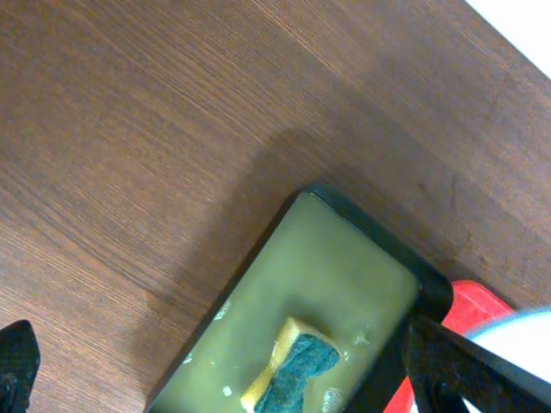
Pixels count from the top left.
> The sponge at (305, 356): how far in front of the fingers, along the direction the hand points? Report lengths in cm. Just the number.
16.9
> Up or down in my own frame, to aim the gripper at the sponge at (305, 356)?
down
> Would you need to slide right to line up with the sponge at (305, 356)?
yes
